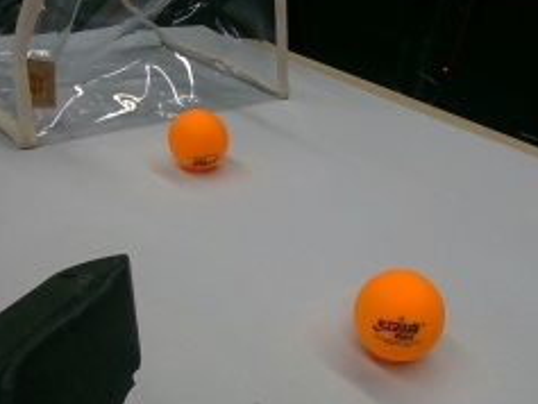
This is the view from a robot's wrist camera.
1. State whether the orange ball near (x=198, y=137) lies to the right or left of the tan label near (x=41, y=69) as seen in the image.
Right
2. To drag the orange ball near (x=198, y=137) across to the tan label near (x=41, y=69), does it go up or down in the image?
Up
3. Assess: is the orange ball near (x=198, y=137) too wide for a finger spread of 2 cm?
Yep
